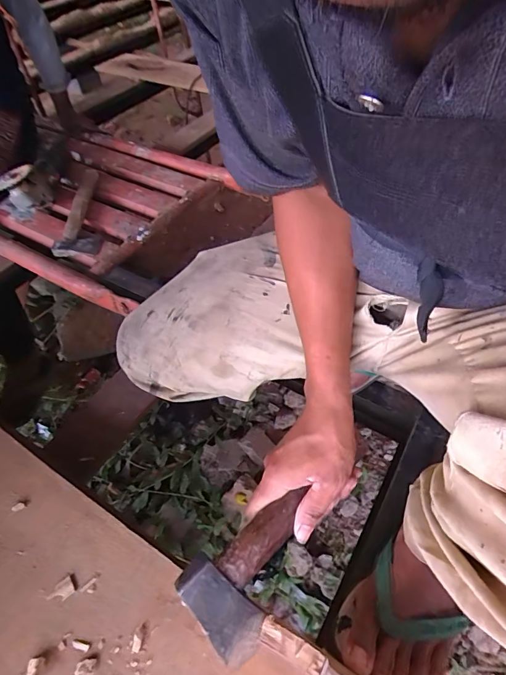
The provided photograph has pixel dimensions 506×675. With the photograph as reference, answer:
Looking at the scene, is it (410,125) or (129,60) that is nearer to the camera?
(410,125)

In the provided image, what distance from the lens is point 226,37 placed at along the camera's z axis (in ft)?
0.750

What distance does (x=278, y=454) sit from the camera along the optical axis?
38.0 cm

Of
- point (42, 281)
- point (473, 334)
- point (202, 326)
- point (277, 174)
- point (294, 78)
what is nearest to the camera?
point (294, 78)

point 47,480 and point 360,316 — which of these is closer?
point 360,316

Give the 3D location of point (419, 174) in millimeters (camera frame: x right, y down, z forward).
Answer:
(72, -70, 170)

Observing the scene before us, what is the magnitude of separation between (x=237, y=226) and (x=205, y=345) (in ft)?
6.330

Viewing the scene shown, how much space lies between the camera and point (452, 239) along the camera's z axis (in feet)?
0.569

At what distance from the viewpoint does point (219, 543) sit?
1316 millimetres

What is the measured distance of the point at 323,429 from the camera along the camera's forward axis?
0.369m

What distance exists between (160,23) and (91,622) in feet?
7.580

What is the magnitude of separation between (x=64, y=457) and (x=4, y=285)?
0.564m

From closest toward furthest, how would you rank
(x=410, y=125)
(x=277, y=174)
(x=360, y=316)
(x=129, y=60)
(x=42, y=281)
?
(x=410, y=125), (x=277, y=174), (x=360, y=316), (x=129, y=60), (x=42, y=281)

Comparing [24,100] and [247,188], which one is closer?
[247,188]

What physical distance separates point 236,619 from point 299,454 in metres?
0.148

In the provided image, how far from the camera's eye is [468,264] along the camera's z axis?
17.2 cm

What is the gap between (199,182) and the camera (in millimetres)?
955

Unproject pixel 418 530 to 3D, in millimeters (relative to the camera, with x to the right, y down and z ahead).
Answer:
(159, 185, 378)

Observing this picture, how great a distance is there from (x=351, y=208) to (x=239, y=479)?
131.8 centimetres

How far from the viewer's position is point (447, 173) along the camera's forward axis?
16.2cm

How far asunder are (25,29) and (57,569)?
46.01 inches

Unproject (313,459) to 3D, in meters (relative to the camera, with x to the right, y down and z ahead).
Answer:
(0.056, 0.112, 0.361)

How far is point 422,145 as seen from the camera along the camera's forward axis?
0.164 meters
